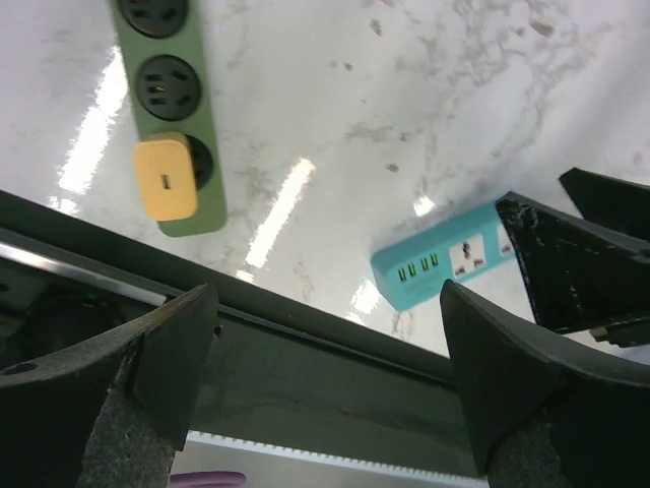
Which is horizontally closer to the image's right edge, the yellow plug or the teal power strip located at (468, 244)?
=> the teal power strip
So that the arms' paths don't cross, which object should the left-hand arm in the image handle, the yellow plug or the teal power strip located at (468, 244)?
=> the yellow plug
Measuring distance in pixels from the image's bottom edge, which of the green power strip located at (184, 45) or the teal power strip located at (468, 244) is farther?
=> the green power strip
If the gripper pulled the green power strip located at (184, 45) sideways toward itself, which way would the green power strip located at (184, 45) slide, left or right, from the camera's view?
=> right
